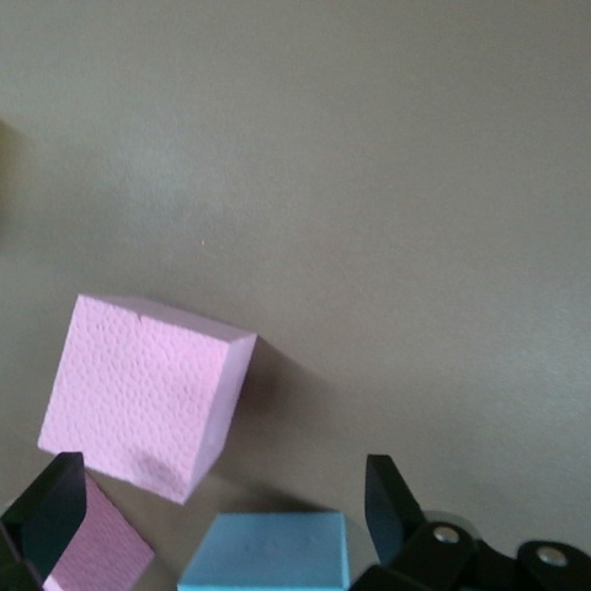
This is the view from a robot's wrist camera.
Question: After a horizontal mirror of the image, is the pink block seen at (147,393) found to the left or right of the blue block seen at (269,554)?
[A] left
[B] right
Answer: B

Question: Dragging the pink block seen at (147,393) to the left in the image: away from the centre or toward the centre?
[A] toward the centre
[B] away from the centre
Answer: B

